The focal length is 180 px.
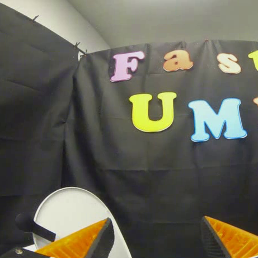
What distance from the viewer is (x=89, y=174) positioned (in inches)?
46.78

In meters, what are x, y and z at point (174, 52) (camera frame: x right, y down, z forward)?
(0.329, -0.688, 1.276)

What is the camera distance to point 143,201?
104.7 cm

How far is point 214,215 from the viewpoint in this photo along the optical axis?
91.4cm

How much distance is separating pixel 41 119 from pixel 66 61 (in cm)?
60.5

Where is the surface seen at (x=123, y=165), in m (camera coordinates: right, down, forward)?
(-0.039, 0.260, 1.130)

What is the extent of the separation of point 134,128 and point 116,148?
7.28 inches

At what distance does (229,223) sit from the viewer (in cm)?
87.3

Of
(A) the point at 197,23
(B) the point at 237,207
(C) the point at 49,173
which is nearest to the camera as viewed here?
(B) the point at 237,207

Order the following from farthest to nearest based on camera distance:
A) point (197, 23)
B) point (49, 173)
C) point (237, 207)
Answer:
1. point (197, 23)
2. point (49, 173)
3. point (237, 207)

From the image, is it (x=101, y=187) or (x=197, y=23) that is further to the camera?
(x=197, y=23)

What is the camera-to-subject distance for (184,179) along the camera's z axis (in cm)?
101.6

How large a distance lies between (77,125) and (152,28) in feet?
6.237

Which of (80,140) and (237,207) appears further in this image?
(80,140)

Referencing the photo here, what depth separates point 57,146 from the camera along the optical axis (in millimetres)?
1211

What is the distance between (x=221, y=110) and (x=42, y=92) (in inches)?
47.08

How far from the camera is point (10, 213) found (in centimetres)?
80.7

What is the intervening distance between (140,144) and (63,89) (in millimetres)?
757

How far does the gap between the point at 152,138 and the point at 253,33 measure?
2182 mm

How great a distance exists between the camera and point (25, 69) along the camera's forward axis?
3.394 feet

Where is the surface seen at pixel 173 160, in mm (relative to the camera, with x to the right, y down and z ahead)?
(263, 219, 1061)

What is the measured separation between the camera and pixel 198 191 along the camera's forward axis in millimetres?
976

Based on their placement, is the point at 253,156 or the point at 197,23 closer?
the point at 253,156
